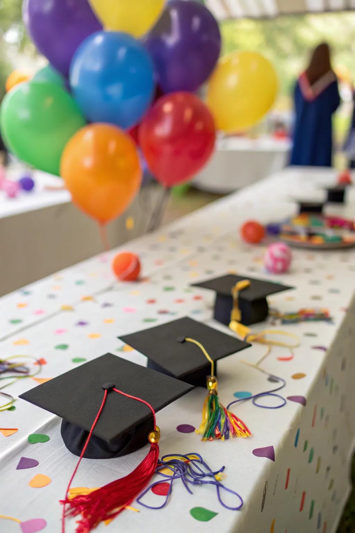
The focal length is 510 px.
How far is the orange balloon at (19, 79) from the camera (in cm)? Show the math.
Edge pixels: (5, 88), (30, 74)
True size ~ 12.7 cm
Size in pixels = sqrt((30 - 5)**2 + (88 - 74)**2) = 29 px
Distance from the camera = focal length * true size / size in pixels = 510 * 12.7 / 29 = 223.3 cm
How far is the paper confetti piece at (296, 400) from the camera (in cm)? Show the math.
Edge pixels: (287, 396), (306, 404)
True size ~ 3.7 cm
Size in pixels = sqrt((306 - 287)**2 + (404 - 396)**2) = 21 px
Distance from the camera = focal length * true size / size in pixels = 510 * 3.7 / 21 = 89.9 cm
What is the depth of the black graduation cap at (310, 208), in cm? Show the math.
Edge pixels: (298, 207), (323, 207)
True size ~ 12.1 cm
Size in pixels = 323 - 298 = 25 px
Distance from the camera = focal length * true size / size in pixels = 510 * 12.1 / 25 = 246.8 cm
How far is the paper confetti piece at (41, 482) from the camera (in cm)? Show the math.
Edge pixels: (29, 482), (51, 482)
True size ~ 3.1 cm
Size in pixels = 51 - 29 = 22 px
Distance from the camera = focal length * true size / size in pixels = 510 * 3.1 / 22 = 71.9 cm
